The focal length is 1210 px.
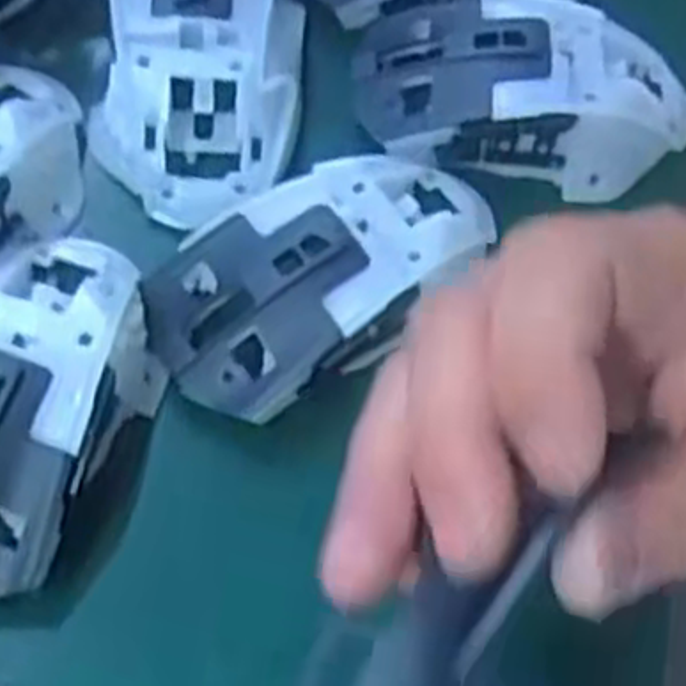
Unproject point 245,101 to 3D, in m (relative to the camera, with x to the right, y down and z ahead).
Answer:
(-0.031, -0.076, 0.385)

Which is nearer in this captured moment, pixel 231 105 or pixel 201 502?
pixel 201 502

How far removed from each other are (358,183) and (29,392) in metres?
0.117

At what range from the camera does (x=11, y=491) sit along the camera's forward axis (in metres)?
0.315

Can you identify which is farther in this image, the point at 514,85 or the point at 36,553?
the point at 514,85

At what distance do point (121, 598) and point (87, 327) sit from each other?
76 mm

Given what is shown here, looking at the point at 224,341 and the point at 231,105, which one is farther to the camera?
the point at 231,105

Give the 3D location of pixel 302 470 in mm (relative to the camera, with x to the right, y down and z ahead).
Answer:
(-12, 37, 350)

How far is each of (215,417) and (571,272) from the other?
0.169 metres

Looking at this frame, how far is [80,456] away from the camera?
32.0cm

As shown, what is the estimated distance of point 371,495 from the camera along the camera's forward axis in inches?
8.62

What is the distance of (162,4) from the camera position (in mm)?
388

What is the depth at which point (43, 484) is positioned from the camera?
0.316 m

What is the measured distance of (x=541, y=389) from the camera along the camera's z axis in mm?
203

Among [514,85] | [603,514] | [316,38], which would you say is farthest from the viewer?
[316,38]

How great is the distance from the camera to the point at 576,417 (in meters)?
0.201

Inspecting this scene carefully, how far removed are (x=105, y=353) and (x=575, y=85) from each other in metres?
0.174

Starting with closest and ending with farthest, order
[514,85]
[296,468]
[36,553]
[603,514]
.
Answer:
[603,514], [36,553], [296,468], [514,85]

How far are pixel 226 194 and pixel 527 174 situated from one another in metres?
0.102

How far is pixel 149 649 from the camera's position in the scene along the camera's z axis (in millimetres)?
325

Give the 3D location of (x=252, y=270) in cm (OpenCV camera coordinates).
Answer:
(-2.6, -2.1, 35.0)

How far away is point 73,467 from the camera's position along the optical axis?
1.044ft

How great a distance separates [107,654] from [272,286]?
0.112m
